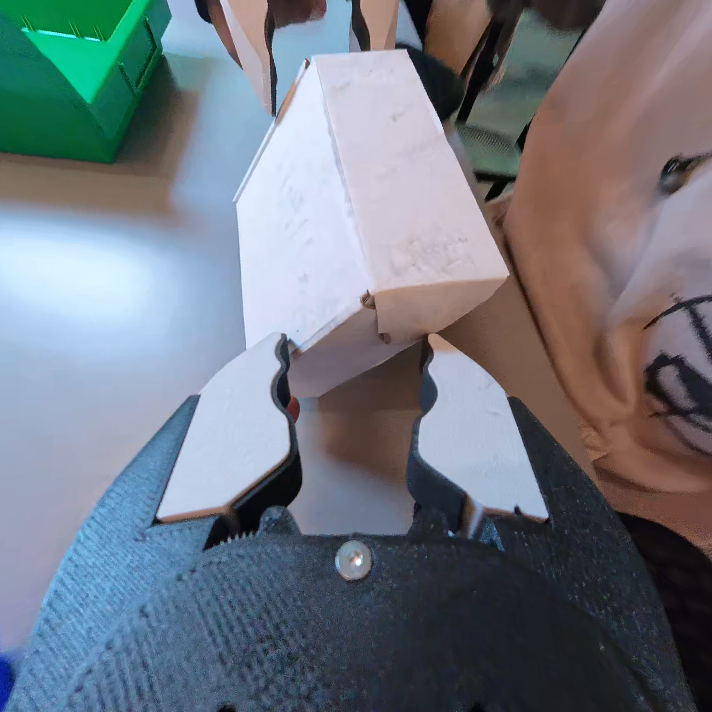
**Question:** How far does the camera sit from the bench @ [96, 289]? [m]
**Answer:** approx. 0.217 meters

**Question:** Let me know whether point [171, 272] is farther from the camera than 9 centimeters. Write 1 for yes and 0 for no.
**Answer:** 1

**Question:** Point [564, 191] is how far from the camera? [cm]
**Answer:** approx. 25.3 centimeters

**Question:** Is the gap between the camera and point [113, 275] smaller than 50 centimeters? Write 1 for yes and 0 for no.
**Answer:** 1

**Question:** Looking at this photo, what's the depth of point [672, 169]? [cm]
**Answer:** approx. 19.4 centimeters

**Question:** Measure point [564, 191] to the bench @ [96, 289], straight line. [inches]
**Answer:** approx. 14.9 inches

